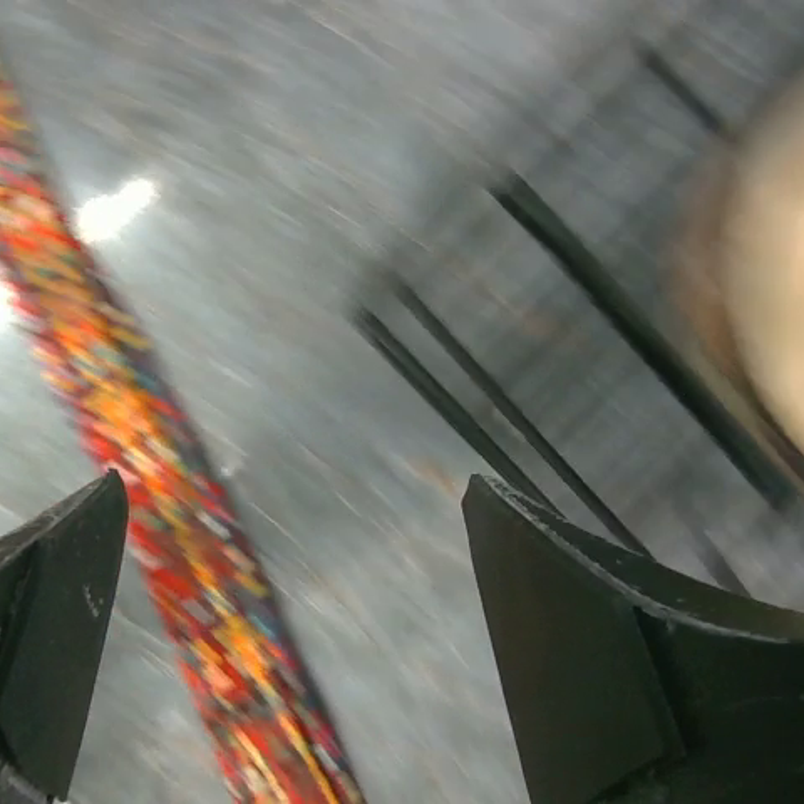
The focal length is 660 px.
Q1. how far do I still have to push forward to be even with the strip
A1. 3.2 centimeters

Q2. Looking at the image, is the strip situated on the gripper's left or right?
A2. left

